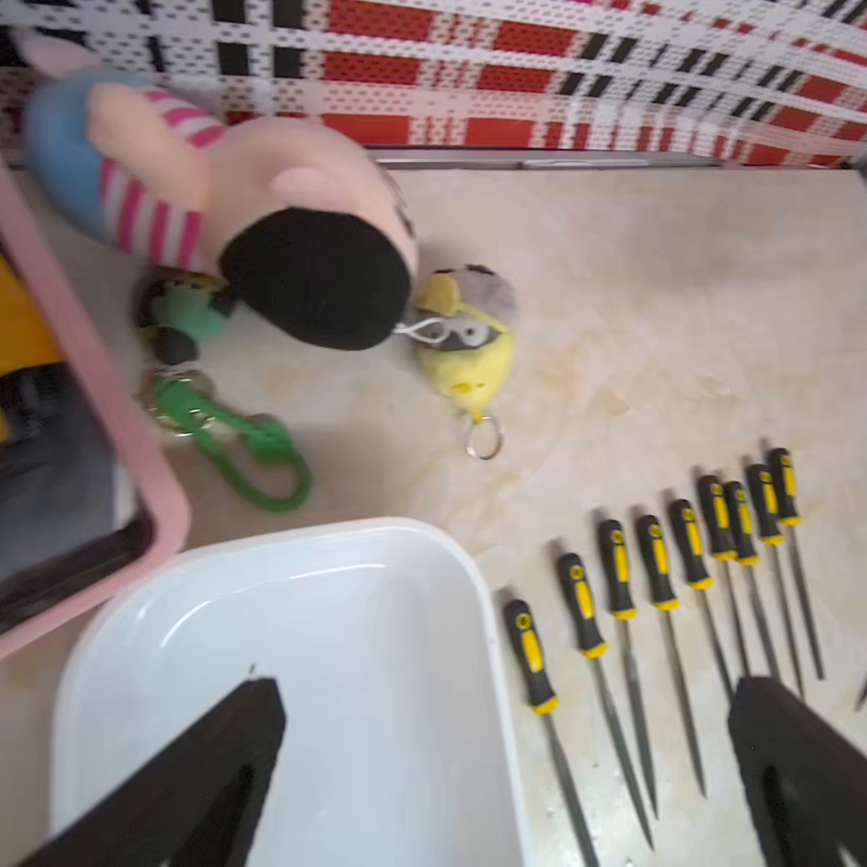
What side-to-side motion aligns the claw with the yellow plush keychain at (466,305)? Answer in a sentence.
Answer: It comes to 0.9 inches left.
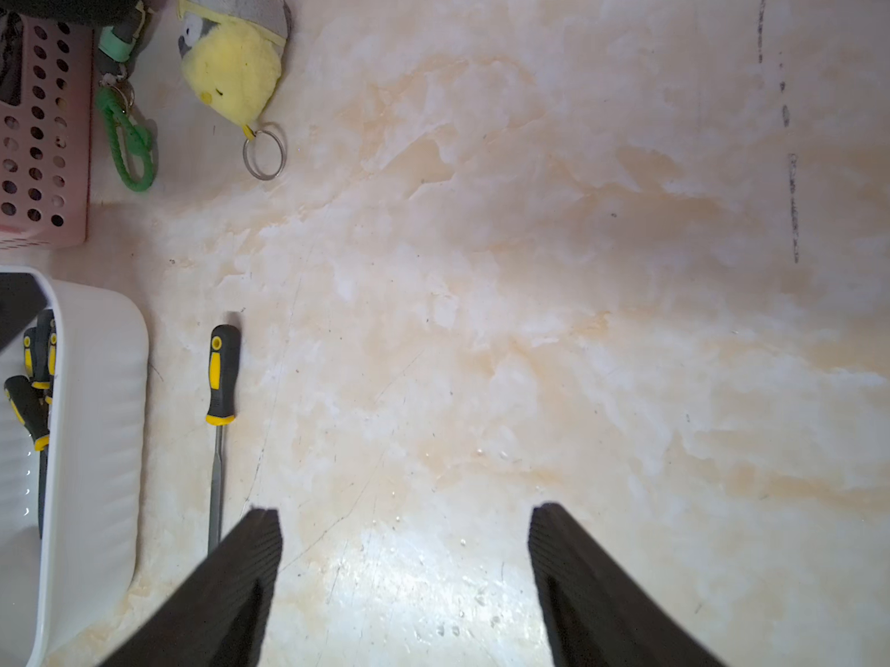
What side-to-side motion aligns the claw with the yellow plush keychain at (233,15)? Answer in a sentence.
Answer: It comes to 3.7 inches left.
